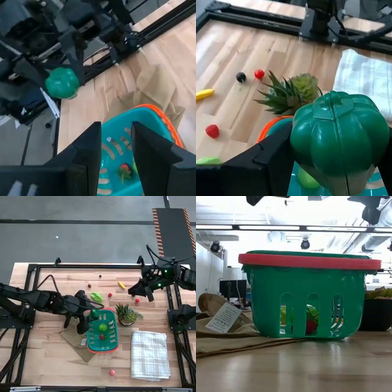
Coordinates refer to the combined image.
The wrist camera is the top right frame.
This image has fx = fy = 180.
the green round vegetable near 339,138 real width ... 1.8 in.
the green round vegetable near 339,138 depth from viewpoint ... 2.8 in.
